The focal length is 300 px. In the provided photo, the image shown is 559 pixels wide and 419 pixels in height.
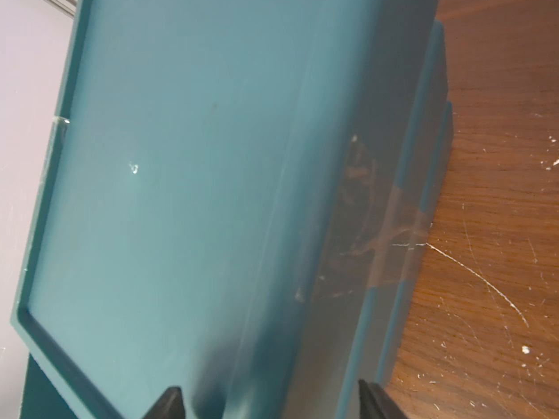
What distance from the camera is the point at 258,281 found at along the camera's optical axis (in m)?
0.082

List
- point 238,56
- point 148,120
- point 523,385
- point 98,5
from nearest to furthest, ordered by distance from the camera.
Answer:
point 238,56
point 148,120
point 98,5
point 523,385

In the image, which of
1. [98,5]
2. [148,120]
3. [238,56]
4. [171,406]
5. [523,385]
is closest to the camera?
[171,406]

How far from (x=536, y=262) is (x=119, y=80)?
30.1 centimetres

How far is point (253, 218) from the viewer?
92 millimetres

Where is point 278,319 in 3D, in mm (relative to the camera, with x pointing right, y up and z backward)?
(0, -27, -76)

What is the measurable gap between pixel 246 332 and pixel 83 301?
0.340ft

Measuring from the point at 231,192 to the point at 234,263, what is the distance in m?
0.022

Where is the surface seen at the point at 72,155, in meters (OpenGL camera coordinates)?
(-0.120, 0.029, -0.166)

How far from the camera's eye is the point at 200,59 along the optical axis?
0.116m

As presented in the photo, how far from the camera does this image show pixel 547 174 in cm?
24.6

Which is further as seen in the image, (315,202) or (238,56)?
(238,56)

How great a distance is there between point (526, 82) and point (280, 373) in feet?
1.004

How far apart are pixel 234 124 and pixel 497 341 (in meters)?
0.256

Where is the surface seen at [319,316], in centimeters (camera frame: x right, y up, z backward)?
(1.1, -2.9, -8.5)

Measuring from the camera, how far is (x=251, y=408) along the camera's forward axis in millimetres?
74

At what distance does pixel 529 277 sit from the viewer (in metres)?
0.237

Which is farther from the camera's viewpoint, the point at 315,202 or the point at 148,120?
the point at 148,120

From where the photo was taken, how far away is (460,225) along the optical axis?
266 millimetres

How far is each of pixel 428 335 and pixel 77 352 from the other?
25.9 cm

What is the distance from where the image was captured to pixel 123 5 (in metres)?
0.156

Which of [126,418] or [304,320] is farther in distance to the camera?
[126,418]

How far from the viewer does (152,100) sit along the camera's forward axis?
131 mm
